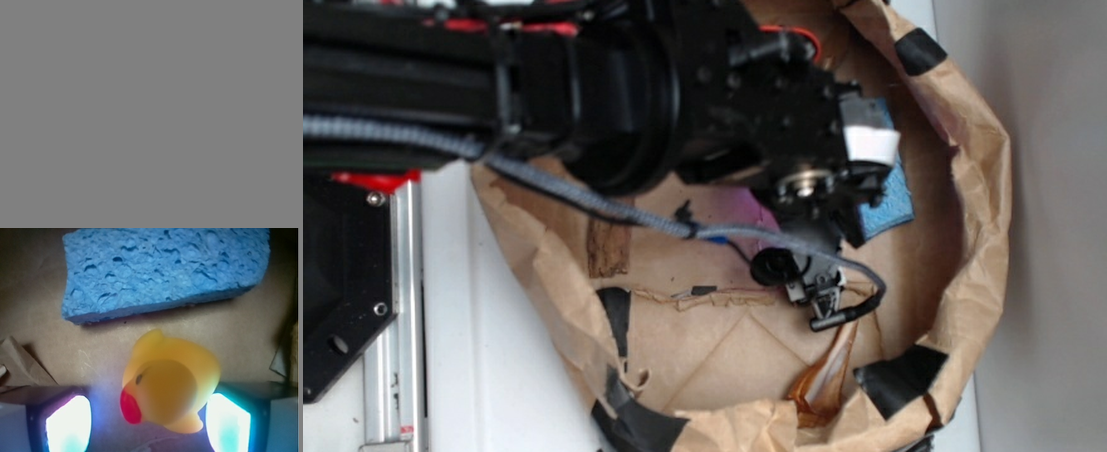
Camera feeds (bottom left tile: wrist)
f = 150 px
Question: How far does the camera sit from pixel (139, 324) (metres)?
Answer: about 0.07 m

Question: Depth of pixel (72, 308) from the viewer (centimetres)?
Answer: about 6 cm

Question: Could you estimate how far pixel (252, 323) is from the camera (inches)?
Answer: about 3 in

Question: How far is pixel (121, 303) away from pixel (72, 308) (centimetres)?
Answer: about 2 cm

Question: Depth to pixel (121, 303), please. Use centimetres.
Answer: about 6 cm

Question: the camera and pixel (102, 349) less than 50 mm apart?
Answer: no

